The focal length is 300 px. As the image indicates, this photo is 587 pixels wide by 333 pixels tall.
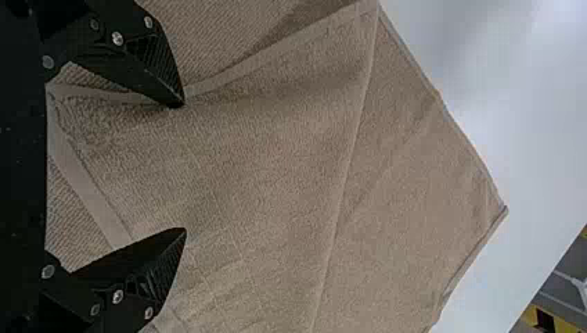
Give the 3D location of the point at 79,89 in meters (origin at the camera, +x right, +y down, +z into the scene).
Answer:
(-0.123, -0.043, 0.168)

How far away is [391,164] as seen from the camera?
28.2 centimetres

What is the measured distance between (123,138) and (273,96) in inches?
3.94

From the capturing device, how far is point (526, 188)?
394mm

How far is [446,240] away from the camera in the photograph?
33.8cm

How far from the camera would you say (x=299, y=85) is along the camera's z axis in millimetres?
222

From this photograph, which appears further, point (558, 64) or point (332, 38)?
point (558, 64)

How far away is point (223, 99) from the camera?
201 mm

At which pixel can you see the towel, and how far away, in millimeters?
(277, 172), 230 millimeters

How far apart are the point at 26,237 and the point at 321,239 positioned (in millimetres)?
199

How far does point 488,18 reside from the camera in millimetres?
302

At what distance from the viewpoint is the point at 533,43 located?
1.121 feet

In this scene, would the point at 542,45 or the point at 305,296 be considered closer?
the point at 305,296

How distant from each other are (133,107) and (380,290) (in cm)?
27.7

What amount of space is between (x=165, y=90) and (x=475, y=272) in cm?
41.0

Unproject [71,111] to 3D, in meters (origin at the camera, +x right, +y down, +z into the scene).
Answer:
(-0.129, -0.030, 0.169)

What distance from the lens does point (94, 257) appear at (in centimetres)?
19.4

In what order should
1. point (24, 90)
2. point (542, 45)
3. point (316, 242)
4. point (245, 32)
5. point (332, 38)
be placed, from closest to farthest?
point (24, 90), point (245, 32), point (332, 38), point (316, 242), point (542, 45)
